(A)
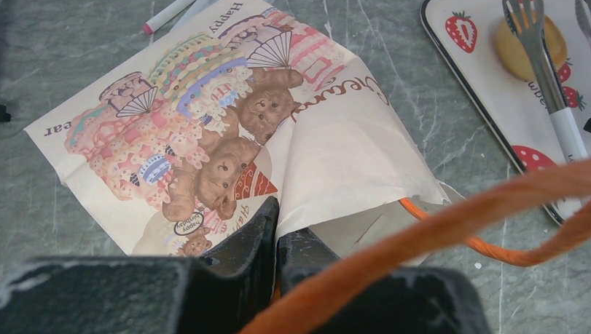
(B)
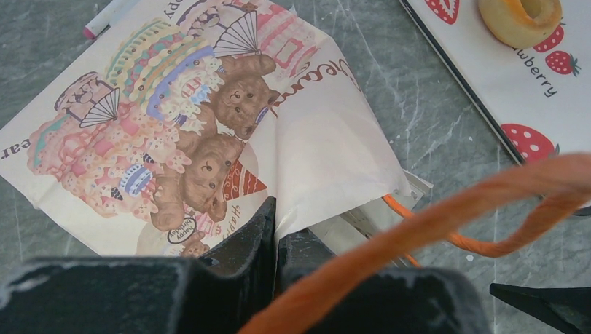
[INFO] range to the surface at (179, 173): 27.7 cm
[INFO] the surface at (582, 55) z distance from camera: 38.8 cm
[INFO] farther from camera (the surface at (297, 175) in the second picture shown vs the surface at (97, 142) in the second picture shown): The surface at (97, 142) in the second picture shown
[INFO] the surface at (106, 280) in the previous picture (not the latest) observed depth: 3.3 cm
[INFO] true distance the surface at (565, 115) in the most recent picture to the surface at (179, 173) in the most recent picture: 43.5 cm
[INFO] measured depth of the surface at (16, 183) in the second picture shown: 30.3 cm
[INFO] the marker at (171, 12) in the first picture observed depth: 38.5 cm
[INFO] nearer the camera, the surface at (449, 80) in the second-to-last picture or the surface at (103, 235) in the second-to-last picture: The surface at (103, 235) in the second-to-last picture
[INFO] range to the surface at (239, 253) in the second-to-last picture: 8.3 cm
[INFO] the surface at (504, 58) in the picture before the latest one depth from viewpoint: 40.9 cm
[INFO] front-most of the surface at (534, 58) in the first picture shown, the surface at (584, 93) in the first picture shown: The surface at (534, 58) in the first picture shown
